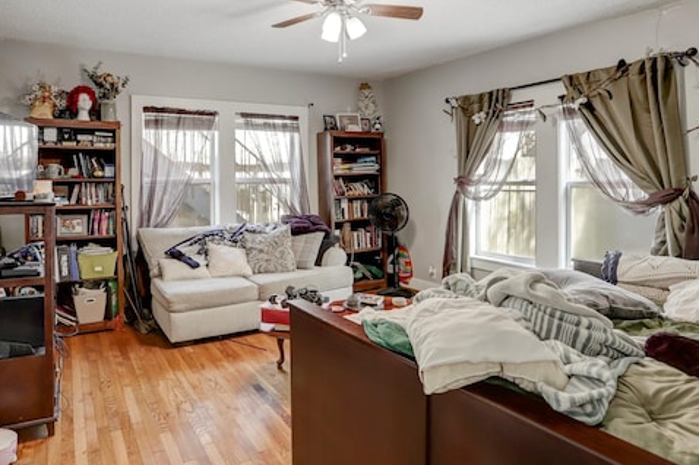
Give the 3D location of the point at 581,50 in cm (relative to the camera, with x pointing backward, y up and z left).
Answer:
(-366, 140, -177)

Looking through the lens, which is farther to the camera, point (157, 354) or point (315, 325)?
point (157, 354)

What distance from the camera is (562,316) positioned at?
4.34ft

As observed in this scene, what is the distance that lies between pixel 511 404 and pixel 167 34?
144 inches

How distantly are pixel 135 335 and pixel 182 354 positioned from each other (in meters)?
0.69

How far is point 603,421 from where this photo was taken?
1032 millimetres

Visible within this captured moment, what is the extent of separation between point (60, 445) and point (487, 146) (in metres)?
3.84

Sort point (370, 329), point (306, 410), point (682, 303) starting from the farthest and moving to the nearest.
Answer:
point (682, 303)
point (306, 410)
point (370, 329)

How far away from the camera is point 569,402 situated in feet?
3.30

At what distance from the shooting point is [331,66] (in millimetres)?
4854

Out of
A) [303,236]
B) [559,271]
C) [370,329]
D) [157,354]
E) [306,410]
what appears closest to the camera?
[370,329]

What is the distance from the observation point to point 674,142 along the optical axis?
3.17 m

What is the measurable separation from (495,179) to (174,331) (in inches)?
120

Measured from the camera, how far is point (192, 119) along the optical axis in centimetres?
446

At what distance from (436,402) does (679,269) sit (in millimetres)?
2160

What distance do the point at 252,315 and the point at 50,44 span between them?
2.87m

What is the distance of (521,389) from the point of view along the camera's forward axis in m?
1.12

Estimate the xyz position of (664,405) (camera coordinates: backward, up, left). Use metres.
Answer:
(-1.13, -0.38, -0.70)

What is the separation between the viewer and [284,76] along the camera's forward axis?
16.4 feet

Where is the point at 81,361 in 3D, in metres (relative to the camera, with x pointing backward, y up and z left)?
(-3.24, -0.90, 1.87)

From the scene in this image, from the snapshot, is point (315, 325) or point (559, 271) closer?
point (315, 325)

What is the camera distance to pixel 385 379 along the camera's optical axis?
1.39 metres

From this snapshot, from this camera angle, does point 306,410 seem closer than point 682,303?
Yes
